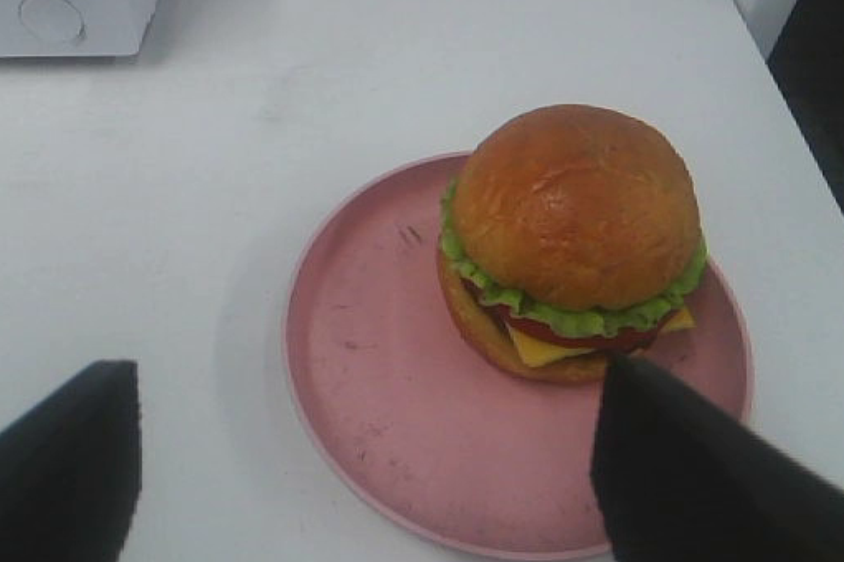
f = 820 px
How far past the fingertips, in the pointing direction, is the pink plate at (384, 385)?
About 0.23 m.

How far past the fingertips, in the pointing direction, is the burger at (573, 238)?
About 0.20 m.

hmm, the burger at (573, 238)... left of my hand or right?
Hmm, right.

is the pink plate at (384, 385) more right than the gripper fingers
yes

